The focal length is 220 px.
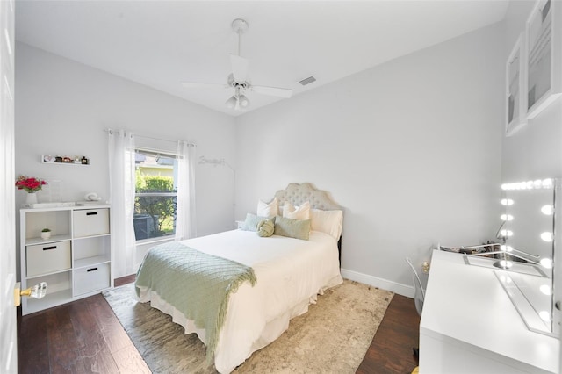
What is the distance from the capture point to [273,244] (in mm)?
2572

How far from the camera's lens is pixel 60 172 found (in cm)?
269

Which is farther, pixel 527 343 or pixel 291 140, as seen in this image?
pixel 291 140

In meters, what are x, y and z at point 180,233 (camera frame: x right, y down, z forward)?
(-1.75, 0.80, 3.77)

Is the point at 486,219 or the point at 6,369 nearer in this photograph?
the point at 6,369

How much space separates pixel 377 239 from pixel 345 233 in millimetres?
439

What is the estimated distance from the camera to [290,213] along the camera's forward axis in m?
3.29

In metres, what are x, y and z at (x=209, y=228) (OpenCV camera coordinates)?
(-1.42, 0.83, 4.31)

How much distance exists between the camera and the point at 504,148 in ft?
6.67

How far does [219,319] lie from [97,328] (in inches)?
57.0

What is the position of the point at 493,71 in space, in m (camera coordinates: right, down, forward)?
(2.12, -1.15, 2.15)

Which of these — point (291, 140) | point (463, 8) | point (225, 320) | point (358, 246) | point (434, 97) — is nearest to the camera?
point (225, 320)

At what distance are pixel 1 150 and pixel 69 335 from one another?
2.31m

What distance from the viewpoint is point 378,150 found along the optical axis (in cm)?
289

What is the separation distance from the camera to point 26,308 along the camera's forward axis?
2250 millimetres

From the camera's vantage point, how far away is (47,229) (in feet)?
8.14

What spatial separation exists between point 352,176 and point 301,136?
3.69 feet

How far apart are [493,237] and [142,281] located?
12.1 feet

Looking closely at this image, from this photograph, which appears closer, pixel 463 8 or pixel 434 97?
pixel 463 8

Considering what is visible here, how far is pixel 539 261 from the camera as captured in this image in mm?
938

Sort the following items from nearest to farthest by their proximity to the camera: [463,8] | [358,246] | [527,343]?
[527,343] → [463,8] → [358,246]

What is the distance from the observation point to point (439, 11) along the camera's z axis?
2020 mm

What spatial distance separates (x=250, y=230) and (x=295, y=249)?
1186 mm
